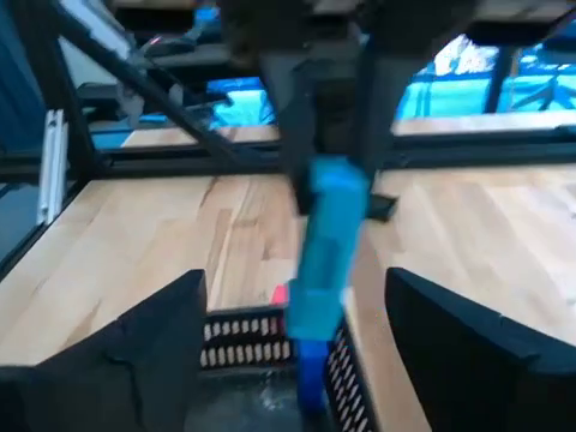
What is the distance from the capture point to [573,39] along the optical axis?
2319 mm

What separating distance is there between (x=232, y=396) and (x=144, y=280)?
0.521ft

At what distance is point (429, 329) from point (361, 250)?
31.8 centimetres

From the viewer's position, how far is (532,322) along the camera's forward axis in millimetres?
317

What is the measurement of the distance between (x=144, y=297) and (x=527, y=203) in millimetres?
425

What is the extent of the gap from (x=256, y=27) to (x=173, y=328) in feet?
0.318

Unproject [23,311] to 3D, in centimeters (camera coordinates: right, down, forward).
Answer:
(-24.6, 8.9, 34.5)

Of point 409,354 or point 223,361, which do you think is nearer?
point 409,354

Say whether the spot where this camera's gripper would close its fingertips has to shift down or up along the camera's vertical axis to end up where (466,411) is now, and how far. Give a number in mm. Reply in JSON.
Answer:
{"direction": "down", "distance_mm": 18}

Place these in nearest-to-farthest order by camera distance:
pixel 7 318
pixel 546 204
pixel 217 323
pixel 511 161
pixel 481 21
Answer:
pixel 481 21 → pixel 217 323 → pixel 7 318 → pixel 546 204 → pixel 511 161

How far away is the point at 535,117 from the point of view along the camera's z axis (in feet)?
2.052

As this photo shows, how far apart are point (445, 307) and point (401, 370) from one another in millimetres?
230

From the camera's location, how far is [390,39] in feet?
0.413

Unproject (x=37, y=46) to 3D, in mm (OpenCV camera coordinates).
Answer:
(-299, -203, 443)

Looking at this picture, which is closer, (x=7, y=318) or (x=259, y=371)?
(x=259, y=371)

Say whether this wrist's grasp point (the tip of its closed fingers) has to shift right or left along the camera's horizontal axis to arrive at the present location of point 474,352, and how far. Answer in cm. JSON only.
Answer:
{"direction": "right", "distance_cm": 2.8}

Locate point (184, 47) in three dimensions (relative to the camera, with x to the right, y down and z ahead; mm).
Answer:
(-250, -404, 917)

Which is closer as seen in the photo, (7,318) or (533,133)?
(7,318)

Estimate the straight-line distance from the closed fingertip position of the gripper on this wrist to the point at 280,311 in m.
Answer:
0.167

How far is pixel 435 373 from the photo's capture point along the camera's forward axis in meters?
0.083

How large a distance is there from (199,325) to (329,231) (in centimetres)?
5.3

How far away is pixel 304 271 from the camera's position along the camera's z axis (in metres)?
0.133

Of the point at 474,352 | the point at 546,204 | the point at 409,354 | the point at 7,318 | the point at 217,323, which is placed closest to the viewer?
the point at 474,352

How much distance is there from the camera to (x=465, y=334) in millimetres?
73

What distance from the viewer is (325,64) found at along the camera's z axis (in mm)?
136

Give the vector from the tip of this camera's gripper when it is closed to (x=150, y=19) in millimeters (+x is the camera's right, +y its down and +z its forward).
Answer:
(-62, -100, 49)

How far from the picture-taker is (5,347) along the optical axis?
0.312 metres
